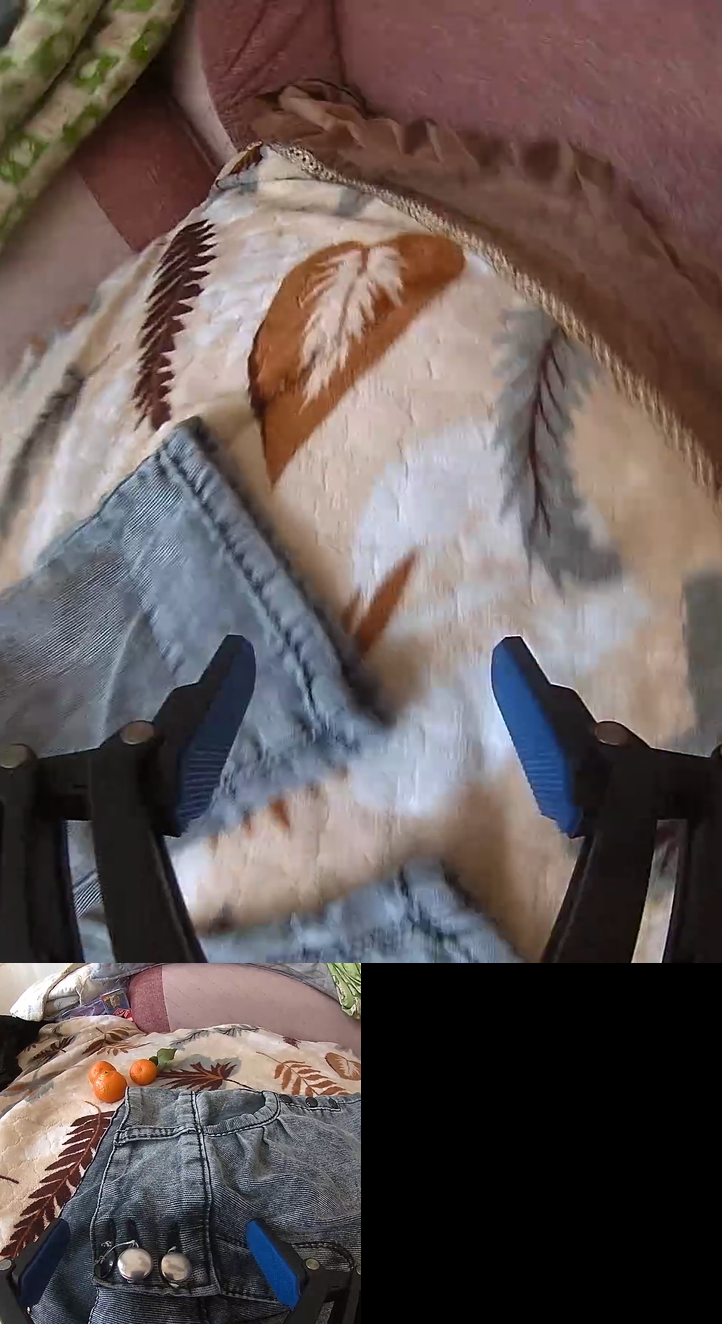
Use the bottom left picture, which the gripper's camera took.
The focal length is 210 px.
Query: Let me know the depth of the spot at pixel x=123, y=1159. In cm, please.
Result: 14.0 cm
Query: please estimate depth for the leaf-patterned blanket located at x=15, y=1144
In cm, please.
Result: 17.1 cm
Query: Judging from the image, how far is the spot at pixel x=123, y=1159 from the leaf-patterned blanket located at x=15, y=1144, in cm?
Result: 13.9 cm
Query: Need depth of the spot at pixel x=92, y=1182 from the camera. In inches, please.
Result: 5.4 in
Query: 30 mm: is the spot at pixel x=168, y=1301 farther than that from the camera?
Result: yes
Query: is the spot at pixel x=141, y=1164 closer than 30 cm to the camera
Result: yes
